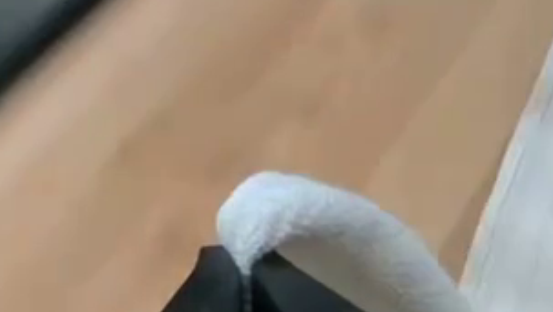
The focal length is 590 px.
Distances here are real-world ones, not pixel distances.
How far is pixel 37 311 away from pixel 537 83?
0.293m

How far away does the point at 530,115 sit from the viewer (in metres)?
0.333

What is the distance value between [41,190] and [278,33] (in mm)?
184

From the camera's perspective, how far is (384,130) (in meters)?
0.338

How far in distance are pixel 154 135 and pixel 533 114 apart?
0.208m

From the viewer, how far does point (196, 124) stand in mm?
356

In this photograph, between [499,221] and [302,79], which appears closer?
[499,221]

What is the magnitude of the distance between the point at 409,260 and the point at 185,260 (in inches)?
7.02

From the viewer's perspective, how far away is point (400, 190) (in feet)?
1.024

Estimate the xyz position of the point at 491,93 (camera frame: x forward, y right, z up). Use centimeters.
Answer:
(34.6, 11.5, 3.3)

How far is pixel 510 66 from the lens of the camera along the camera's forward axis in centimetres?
35.7

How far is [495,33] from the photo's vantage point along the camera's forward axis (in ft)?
1.230

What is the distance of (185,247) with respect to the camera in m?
0.303

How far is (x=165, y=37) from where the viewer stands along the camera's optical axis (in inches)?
16.20

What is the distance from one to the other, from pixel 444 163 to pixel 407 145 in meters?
0.021

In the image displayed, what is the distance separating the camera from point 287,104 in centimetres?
35.9

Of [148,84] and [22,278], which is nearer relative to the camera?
[22,278]

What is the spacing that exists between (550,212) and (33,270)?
25.9 centimetres

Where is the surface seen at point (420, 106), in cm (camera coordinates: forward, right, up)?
(34.6, 7.8, 2.7)

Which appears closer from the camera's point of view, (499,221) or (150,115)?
(499,221)

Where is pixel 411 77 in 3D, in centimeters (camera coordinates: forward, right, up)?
(36.1, 7.6, 4.5)
